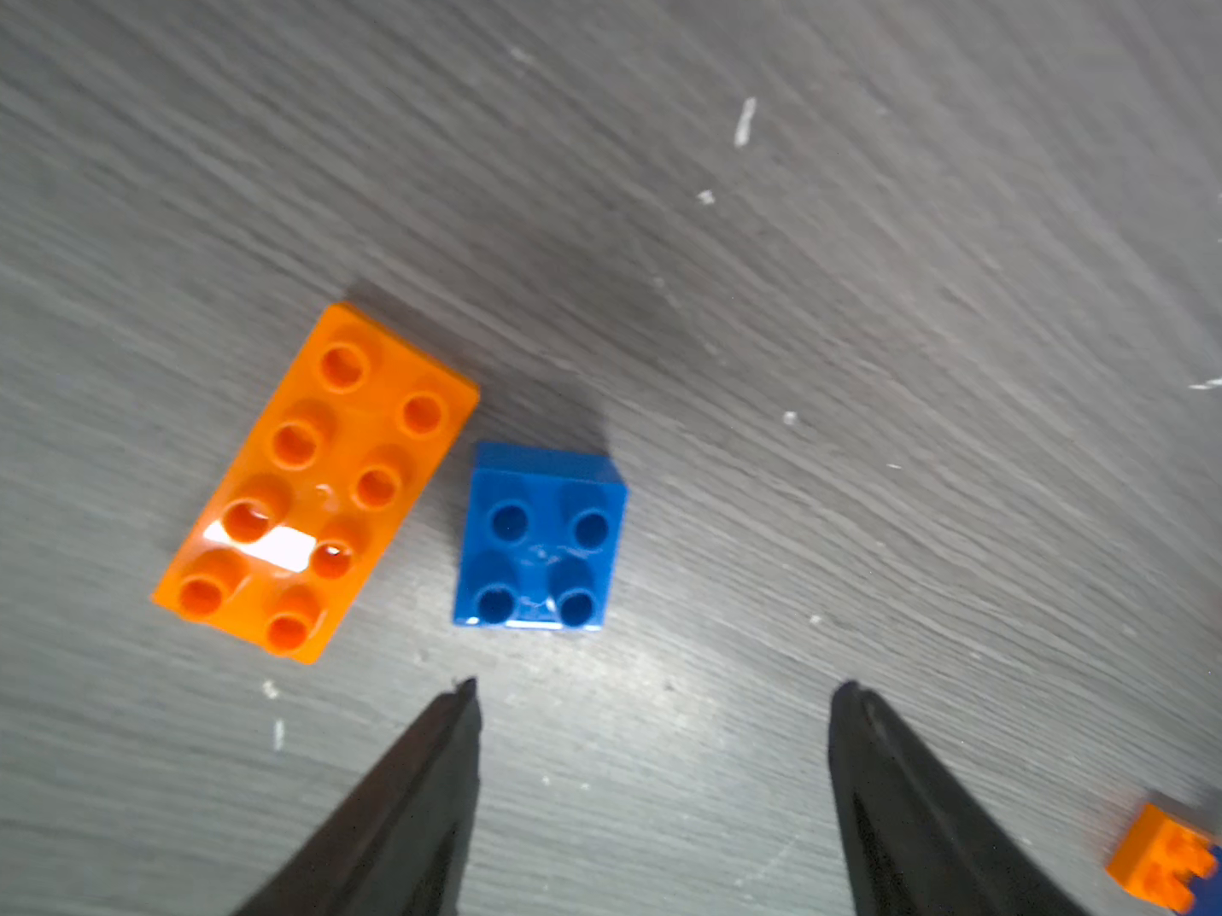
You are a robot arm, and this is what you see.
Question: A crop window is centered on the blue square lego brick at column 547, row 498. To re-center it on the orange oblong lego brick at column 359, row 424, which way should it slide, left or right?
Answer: left

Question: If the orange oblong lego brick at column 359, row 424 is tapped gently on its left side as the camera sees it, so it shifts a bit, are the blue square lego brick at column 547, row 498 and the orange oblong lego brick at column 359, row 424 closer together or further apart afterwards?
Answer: closer together

